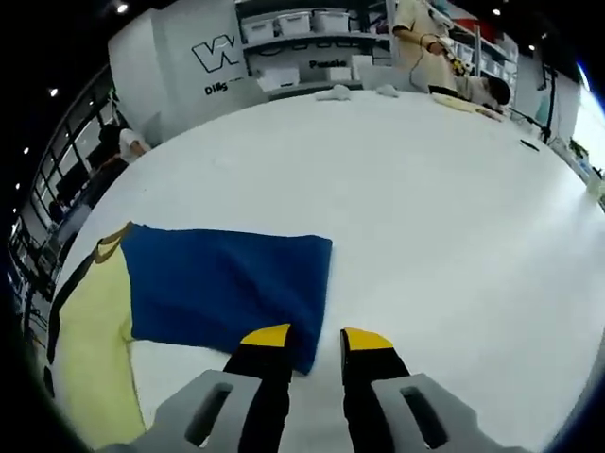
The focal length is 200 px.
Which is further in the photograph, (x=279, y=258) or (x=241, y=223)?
(x=241, y=223)

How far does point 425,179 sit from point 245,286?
23.7cm

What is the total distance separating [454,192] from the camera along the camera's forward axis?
0.199 metres

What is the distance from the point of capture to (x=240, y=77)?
1655 mm

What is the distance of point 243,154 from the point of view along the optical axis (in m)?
0.334

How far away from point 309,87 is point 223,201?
1.833 meters

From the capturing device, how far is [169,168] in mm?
385

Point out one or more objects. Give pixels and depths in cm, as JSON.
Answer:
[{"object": "white table", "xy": [425, 189], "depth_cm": 20.6}, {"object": "blue sleeve", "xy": [222, 278], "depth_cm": 15.4}]

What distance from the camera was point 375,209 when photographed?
0.633 feet

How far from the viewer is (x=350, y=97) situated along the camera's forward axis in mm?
570

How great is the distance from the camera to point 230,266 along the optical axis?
0.159 m

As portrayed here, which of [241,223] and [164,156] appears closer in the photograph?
[241,223]

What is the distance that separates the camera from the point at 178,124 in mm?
1772

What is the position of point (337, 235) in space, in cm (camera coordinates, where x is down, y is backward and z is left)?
(-0.1, -17.7, -2.1)

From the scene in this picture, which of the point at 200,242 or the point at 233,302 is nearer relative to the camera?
the point at 233,302

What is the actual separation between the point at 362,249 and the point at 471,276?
0.102 meters

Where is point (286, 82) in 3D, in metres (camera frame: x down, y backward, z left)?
(-1.573, -1.577, 0.272)

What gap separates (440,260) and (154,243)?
0.316m
